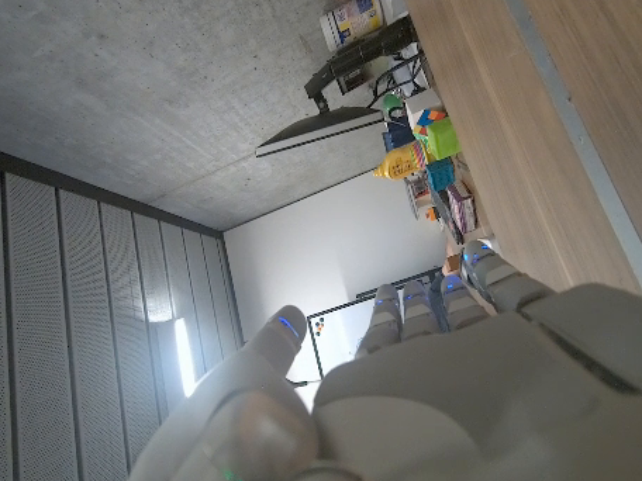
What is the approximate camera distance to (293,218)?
2453 mm

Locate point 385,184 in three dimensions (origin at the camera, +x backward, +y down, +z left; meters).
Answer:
(-2.300, -0.372, -0.476)

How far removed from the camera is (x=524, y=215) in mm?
321

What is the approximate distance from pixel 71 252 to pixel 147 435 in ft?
2.819

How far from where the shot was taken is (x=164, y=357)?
1.697m

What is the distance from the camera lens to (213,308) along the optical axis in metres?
2.186

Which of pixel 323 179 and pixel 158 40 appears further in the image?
pixel 323 179

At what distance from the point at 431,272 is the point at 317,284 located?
83.2 centimetres

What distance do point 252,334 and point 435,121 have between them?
80.85 inches

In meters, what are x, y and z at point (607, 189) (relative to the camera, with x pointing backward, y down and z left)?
(-0.189, -0.029, -0.179)

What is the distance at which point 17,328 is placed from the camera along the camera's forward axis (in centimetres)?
119.8

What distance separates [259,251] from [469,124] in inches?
86.29

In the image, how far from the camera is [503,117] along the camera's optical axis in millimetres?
304

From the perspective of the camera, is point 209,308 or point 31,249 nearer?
point 31,249

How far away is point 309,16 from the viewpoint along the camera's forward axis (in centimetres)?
114.3

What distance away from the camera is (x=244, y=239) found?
100.22 inches

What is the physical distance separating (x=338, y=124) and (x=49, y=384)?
1401 mm

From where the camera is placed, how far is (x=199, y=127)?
1501mm

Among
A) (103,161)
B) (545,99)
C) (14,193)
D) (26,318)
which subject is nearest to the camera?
(545,99)

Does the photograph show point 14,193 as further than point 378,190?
No

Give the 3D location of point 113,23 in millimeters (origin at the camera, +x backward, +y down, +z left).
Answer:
(-1014, -609, 633)

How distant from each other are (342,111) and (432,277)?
116.7cm

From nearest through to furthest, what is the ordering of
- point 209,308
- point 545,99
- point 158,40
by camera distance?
1. point 545,99
2. point 158,40
3. point 209,308
